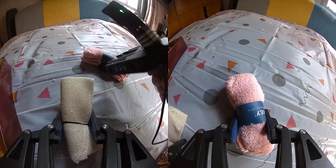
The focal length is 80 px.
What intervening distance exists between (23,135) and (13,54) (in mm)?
366

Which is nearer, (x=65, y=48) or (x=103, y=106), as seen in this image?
(x=103, y=106)

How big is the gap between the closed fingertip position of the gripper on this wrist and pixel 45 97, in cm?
6.4

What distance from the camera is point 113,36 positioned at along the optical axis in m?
0.380

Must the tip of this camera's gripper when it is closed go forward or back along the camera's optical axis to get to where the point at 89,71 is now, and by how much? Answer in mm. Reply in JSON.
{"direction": "forward", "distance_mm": 57}

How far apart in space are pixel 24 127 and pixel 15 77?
0.142 meters

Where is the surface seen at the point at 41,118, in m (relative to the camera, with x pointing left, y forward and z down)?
(0.069, 0.108, 0.056)

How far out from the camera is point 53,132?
0.064 metres

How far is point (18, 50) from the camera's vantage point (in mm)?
254

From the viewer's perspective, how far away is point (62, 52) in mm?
226

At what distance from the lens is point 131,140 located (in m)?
0.051

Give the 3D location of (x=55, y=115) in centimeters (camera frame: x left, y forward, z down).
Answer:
(4.6, 11.5, 5.0)

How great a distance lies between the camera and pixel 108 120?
0.119 meters

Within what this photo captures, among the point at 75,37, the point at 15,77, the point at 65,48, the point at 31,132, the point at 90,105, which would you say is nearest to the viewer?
the point at 31,132

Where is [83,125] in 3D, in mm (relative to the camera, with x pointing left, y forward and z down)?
(0, 86, 50)

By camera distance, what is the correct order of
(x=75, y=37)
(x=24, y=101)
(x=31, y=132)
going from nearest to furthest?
1. (x=31, y=132)
2. (x=24, y=101)
3. (x=75, y=37)

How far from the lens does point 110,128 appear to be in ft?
0.230

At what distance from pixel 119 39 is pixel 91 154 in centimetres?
48.7

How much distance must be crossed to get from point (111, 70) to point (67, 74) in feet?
0.314

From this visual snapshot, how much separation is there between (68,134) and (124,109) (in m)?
0.111

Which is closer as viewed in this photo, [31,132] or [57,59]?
[31,132]

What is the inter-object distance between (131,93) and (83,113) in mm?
130

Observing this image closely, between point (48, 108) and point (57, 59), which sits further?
point (57, 59)

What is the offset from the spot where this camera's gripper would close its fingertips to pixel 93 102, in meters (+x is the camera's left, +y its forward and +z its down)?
(-0.028, 0.011, -0.013)

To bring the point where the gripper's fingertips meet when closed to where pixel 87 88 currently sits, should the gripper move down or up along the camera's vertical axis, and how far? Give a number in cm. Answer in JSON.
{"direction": "up", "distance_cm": 4.0}

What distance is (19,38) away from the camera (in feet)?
1.150

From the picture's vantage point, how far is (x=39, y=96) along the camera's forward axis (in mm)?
132
